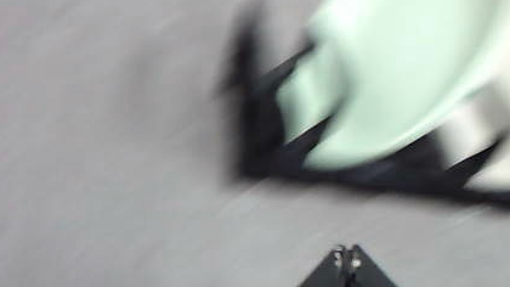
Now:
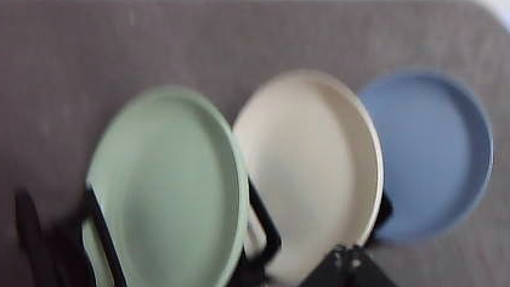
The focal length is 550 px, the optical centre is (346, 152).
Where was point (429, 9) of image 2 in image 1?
out of view
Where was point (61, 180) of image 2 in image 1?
[270, 65]
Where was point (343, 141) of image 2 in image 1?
out of view
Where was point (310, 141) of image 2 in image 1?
out of view
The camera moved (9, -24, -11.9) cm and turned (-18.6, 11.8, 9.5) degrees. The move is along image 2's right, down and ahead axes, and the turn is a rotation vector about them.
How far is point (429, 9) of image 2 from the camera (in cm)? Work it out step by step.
In image 1: out of view, so can't triangulate
Depth by eye ≈ 106.8 cm
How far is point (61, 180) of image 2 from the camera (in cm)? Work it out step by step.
In image 1: (270, 65)
Lens distortion: small
Without the rotation = (270, 65) rotated by (18.6, -11.8, -9.5) degrees = (100, -119)
Parallax in y = -119 − 180 = -299 px
Pixels from centre = -119 − 152 = -271 px
Depth = (focal length × move down − pixels from centre × move ahead) ÷ parallax = (550 × (-24) − (-271) × (-11.9)) ÷ (-299) = (-13200 − 3224.9) ÷ (-299) = -16424.9 ÷ (-299) = 54.9 cm
